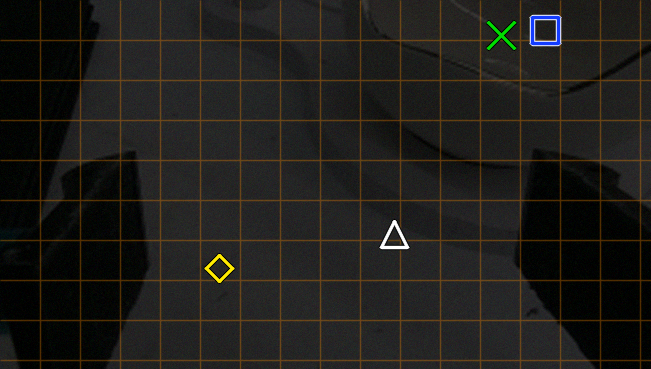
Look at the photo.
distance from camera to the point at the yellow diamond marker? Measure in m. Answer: 0.195
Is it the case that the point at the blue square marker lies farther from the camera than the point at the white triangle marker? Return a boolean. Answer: true
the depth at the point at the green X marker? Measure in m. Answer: 0.257
